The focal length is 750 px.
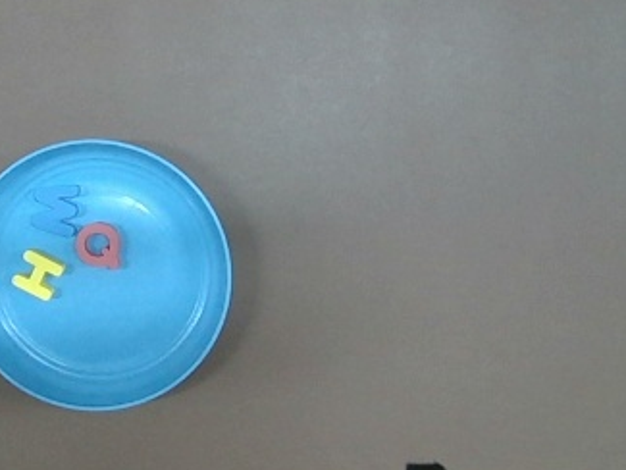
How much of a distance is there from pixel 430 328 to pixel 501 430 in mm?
99

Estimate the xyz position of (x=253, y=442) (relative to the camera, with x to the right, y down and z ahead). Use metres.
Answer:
(-0.047, 0.158, 0.575)

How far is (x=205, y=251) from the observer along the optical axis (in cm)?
54.3

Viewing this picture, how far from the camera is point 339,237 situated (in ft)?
1.852

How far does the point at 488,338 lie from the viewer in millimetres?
587

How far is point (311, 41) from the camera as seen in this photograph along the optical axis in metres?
0.545

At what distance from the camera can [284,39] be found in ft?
1.781

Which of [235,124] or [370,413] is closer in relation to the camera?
[235,124]

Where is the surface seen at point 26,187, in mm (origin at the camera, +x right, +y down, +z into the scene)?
(-209, -34, 524)

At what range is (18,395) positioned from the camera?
0.550 metres

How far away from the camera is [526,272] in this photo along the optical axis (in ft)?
1.918

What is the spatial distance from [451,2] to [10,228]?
0.364 m

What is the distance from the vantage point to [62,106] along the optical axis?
529mm

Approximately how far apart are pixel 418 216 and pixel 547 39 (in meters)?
0.162

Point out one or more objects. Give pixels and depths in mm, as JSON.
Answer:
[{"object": "blue plate", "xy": [139, 328], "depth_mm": 547}]

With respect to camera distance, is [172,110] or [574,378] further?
[574,378]

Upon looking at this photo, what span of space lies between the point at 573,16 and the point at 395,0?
133 millimetres
